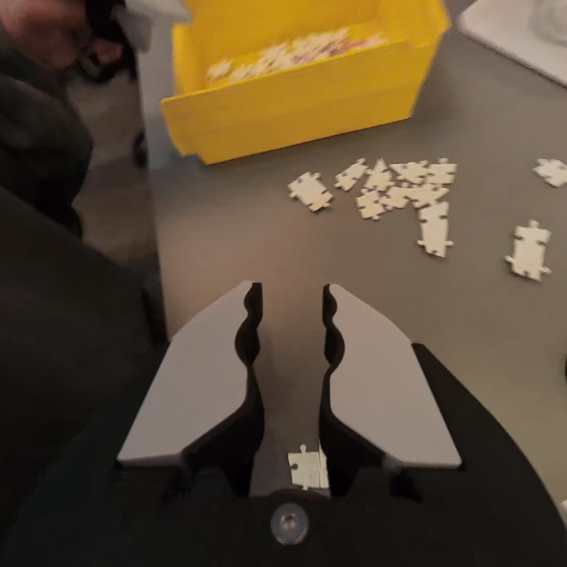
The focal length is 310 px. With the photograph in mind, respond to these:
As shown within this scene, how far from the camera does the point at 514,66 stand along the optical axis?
39.5 cm

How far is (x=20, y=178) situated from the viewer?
35.8 cm

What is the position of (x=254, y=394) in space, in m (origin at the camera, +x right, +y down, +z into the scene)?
(-0.007, 0.028, 0.074)

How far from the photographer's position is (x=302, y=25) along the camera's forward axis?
46.5 centimetres

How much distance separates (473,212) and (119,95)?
1.813m

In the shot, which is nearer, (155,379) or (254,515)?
(254,515)

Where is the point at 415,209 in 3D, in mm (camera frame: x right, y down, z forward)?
(149, -80, 347)

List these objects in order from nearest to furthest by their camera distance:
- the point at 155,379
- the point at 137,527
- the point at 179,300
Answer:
the point at 137,527, the point at 155,379, the point at 179,300

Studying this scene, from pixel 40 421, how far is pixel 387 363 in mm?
247

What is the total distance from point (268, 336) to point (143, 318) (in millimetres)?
148

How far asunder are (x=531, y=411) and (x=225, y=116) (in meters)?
0.418

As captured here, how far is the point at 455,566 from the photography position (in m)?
0.040

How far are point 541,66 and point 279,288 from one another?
0.411 meters

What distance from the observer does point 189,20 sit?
31.1 cm

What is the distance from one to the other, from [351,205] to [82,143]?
327 mm

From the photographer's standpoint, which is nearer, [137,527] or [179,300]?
[137,527]

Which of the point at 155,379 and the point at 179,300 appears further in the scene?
the point at 179,300

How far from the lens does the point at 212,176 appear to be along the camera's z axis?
417 millimetres

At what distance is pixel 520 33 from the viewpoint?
40.6 centimetres

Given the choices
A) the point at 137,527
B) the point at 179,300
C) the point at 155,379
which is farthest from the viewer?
the point at 179,300

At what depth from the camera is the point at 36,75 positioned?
1.099 ft

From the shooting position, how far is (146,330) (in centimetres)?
34.7

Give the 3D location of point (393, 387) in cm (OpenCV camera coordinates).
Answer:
(2.8, 2.7, 7.5)
